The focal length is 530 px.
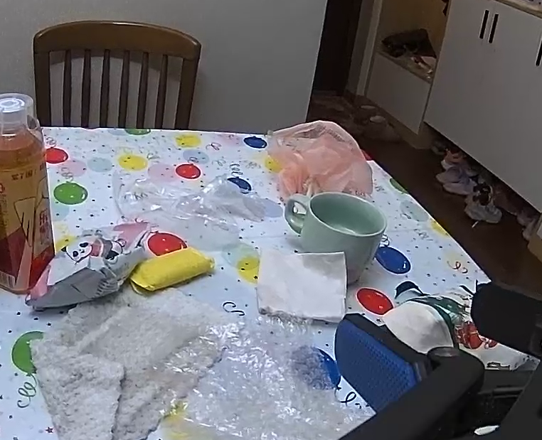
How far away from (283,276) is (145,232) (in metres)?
0.146

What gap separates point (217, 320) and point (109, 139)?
1.295ft

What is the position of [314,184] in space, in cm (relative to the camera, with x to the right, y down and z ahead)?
(5.6, -4.5, 68.1)

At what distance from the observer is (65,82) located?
1.319 metres

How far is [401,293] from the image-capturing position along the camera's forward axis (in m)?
0.575

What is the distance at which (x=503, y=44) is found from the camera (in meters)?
2.239

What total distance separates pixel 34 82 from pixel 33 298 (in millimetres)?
1069

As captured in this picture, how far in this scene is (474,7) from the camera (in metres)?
2.372

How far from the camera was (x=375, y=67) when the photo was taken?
3202 millimetres

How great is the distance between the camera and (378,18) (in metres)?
3.116

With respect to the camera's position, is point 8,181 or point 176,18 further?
point 176,18

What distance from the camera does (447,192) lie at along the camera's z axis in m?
2.527

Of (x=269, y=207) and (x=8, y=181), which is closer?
(x=8, y=181)

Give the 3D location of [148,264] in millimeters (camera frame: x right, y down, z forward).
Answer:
(-118, 43, 505)

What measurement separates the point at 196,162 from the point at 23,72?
82.4 cm

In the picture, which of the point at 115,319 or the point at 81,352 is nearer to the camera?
the point at 81,352

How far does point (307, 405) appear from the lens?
1.393 feet

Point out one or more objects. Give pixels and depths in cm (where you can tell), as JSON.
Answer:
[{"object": "crumpled panda wrapper", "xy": [86, 274], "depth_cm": 43.2}, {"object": "yellow sponge", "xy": [171, 270], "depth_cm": 50.8}, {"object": "tea bottle", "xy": [15, 202], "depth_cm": 41.0}, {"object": "white tissue", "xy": [303, 293], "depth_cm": 52.4}, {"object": "wooden chair", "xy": [118, 74], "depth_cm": 136.6}, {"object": "green mug", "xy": [335, 224]}]
